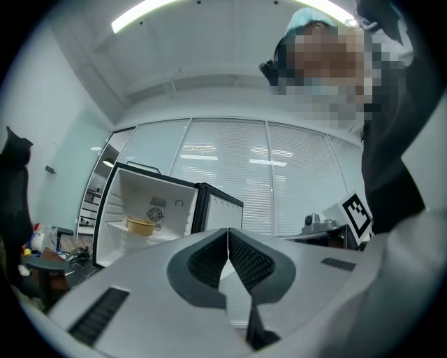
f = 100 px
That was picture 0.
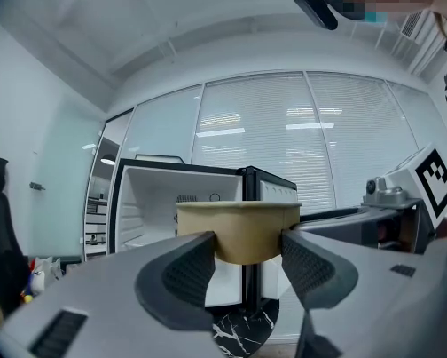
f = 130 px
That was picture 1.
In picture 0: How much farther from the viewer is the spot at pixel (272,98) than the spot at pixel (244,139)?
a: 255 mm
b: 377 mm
b
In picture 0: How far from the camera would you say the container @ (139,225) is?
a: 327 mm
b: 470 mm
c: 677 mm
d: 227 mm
a
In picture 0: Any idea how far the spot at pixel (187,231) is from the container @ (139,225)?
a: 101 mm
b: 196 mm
b
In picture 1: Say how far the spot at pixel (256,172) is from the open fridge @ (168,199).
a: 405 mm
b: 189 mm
a
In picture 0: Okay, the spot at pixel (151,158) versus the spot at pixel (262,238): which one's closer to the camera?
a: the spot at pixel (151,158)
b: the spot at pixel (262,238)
b
